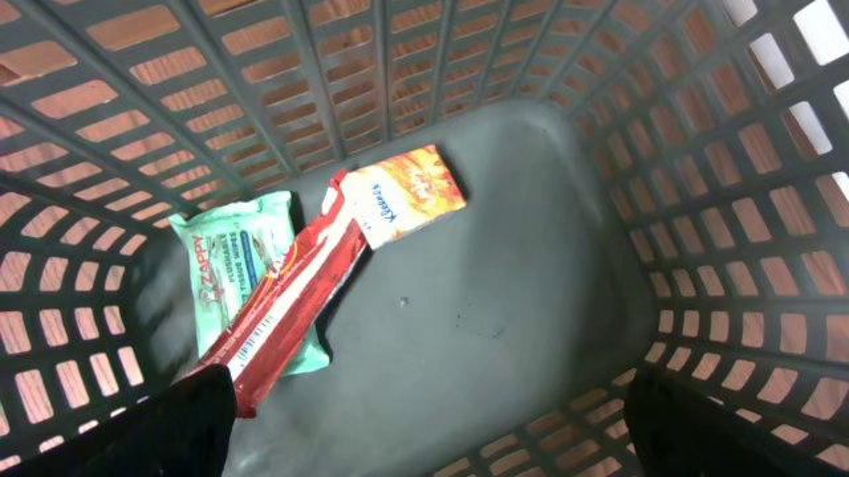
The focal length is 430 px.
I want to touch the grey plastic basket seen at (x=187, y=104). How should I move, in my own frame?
left: 11 centimeters / up: 4 centimeters / forward: 13 centimeters

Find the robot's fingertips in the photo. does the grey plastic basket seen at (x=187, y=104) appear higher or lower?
higher

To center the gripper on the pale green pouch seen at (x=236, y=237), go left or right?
left

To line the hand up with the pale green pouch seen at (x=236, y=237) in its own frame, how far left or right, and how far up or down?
left: 13 centimeters / down: 5 centimeters

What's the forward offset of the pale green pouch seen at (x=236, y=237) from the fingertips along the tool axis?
19 centimeters

